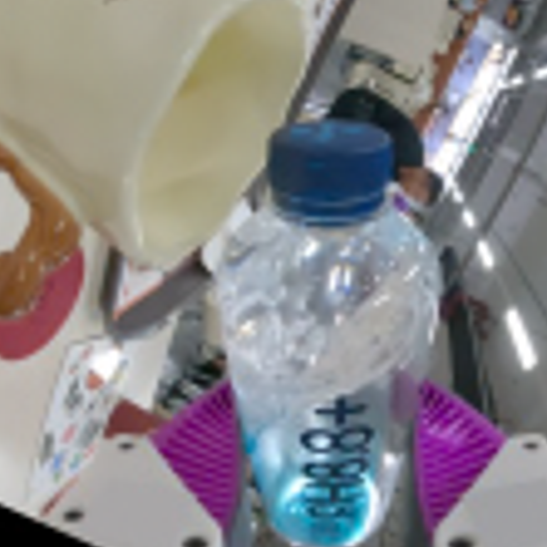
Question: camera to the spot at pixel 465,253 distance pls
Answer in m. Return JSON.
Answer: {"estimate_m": 7.321}

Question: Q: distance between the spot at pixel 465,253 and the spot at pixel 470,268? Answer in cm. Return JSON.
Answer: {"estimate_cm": 47.4}

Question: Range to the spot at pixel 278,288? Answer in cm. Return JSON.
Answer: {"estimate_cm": 8.9}

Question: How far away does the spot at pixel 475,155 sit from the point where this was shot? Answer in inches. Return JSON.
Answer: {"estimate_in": 271.2}

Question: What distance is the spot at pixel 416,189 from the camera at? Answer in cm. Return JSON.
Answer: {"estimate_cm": 234.9}

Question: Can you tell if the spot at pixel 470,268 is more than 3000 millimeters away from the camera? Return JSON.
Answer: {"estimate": true}

